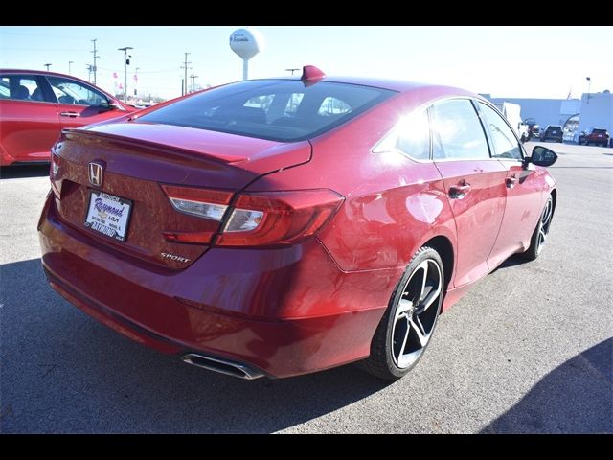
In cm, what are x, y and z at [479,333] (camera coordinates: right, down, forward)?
(117, 70, 328)

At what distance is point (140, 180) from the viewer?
2.00m

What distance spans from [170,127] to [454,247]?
172 cm

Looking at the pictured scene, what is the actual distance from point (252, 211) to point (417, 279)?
1.19 meters

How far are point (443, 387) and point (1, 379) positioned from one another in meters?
2.25

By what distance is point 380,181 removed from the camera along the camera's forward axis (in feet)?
7.23

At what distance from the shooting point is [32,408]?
2170 millimetres

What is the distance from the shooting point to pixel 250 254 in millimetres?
1815

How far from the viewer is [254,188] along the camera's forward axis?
5.99 feet

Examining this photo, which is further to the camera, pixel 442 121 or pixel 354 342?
pixel 442 121

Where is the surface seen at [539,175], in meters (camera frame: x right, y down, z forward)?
(2.14, -0.50, 4.45)

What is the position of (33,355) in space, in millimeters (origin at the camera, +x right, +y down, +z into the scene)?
(-1460, 667, 2590)

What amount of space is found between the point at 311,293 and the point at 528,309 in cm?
257

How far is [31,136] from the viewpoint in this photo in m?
7.18

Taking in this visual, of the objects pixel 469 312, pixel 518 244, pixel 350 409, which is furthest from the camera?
pixel 518 244

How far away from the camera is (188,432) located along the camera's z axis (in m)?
2.11

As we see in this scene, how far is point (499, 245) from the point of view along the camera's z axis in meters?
3.75

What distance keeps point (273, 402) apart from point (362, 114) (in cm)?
149

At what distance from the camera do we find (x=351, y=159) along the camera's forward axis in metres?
2.15

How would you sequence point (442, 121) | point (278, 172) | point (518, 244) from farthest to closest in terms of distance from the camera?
point (518, 244), point (442, 121), point (278, 172)

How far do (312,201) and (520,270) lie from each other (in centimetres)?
355

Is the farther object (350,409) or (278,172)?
(350,409)

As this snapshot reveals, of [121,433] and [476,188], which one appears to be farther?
[476,188]
